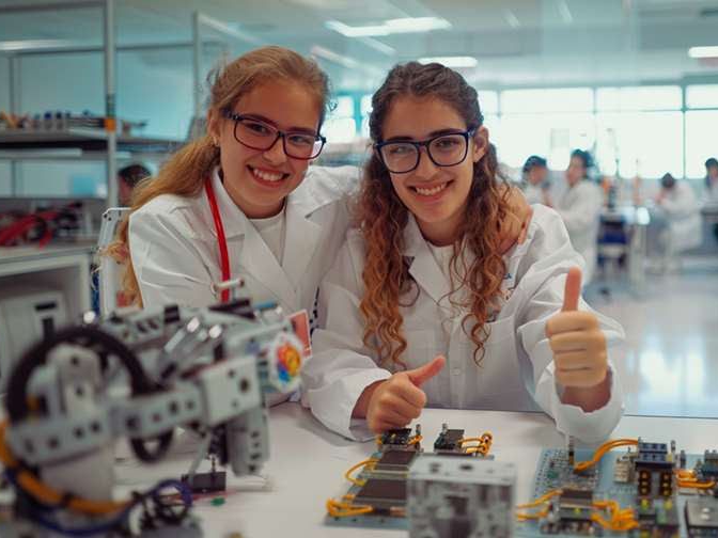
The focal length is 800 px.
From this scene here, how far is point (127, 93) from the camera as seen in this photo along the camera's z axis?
11.4 meters

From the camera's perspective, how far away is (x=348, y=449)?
1329 mm

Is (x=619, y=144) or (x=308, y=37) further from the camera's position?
(x=308, y=37)

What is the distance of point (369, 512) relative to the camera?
40.6 inches

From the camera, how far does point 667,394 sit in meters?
4.01

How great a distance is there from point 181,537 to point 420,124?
3.02ft

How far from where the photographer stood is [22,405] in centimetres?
67

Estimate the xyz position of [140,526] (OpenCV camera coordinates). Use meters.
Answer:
(-0.23, 0.28, 0.86)

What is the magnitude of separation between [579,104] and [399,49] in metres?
2.02

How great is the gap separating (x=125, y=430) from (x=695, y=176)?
974 cm

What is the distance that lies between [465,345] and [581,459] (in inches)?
17.8

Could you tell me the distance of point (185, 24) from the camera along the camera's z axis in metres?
8.90

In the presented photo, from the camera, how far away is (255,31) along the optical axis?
31.3ft

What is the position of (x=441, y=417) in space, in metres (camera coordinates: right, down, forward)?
(0.15, 0.27, 1.47)

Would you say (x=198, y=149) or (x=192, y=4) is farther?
(x=192, y=4)

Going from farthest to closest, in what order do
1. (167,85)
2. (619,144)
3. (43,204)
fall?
(167,85) > (619,144) > (43,204)

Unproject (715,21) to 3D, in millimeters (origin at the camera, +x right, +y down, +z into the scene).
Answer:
(3719, -2581, 8363)

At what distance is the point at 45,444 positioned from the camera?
66 cm

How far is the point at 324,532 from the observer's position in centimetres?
100

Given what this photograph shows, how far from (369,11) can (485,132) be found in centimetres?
651

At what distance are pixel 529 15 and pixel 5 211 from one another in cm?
627

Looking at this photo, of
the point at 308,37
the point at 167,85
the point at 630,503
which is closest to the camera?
the point at 630,503

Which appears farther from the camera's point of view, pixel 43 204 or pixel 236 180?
pixel 43 204
